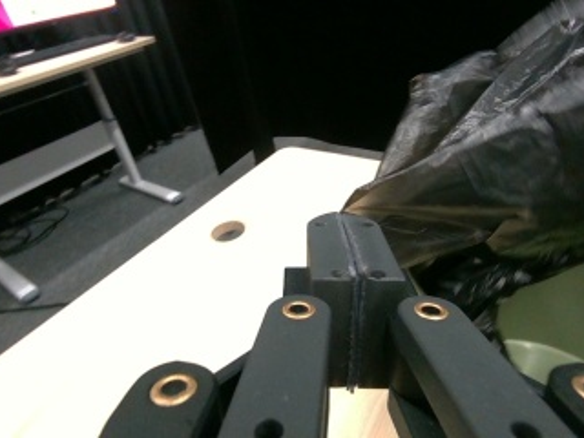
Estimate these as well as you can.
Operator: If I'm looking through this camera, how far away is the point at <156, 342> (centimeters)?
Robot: 41.6 centimeters
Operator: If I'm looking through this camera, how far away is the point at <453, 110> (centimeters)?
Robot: 14.8 centimeters
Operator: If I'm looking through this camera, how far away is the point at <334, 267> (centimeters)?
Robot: 8.7 centimeters
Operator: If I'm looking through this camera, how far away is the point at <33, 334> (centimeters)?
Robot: 45.7 centimeters
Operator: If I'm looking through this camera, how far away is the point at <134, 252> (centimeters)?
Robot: 171.2 centimeters
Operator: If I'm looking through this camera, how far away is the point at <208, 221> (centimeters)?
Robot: 58.6 centimeters
